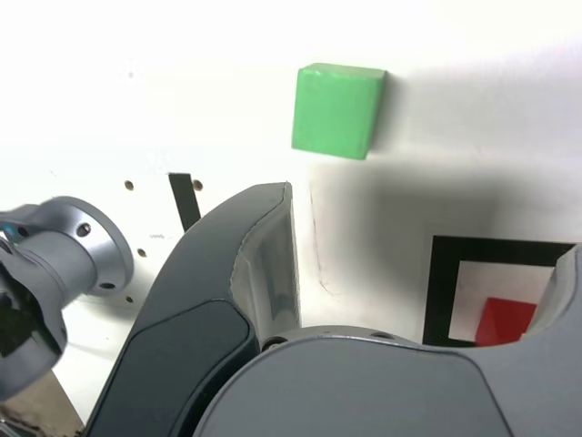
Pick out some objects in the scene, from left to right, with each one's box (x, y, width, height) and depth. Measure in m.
1. green cube: [292, 64, 94, 95]; 0.172 m
2. red cube: [476, 298, 61, 48]; 0.222 m

